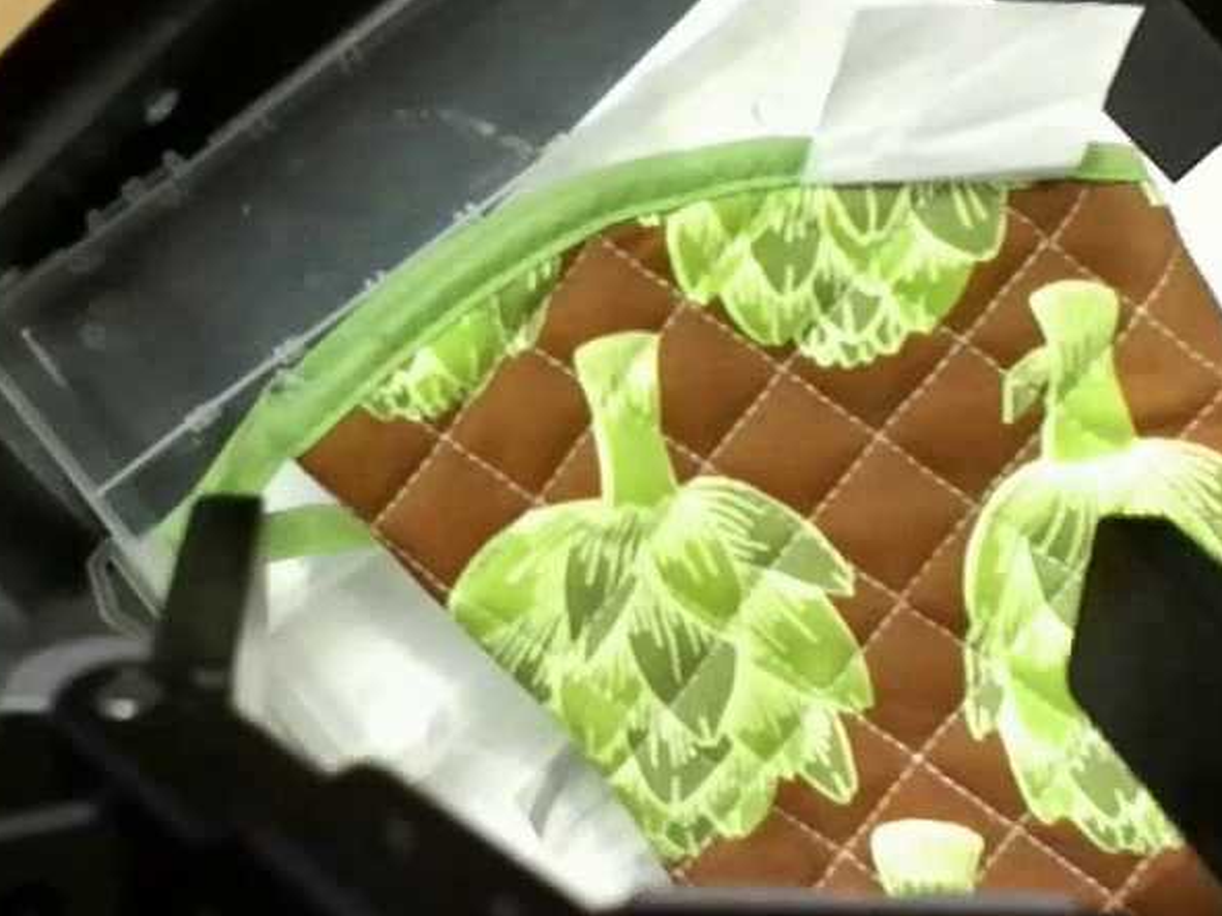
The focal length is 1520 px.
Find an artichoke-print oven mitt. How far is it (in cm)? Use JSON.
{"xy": [739, 420], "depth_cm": 26.5}
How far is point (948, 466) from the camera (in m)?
0.263
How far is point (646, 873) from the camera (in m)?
0.285
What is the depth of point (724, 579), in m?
0.265
